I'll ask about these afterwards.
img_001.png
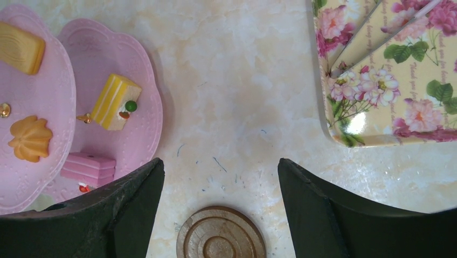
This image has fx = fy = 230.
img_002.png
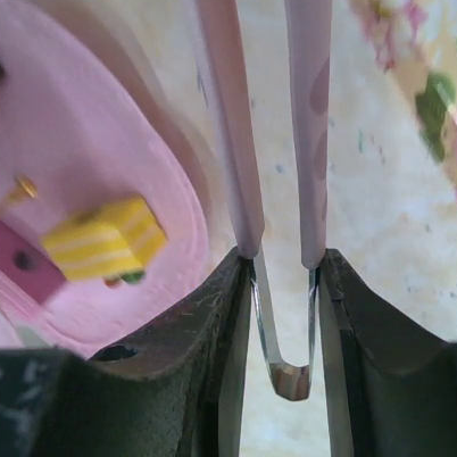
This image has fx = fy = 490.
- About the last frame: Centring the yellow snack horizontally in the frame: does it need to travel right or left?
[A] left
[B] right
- [B]
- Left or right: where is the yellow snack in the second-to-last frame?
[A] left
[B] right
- [A]
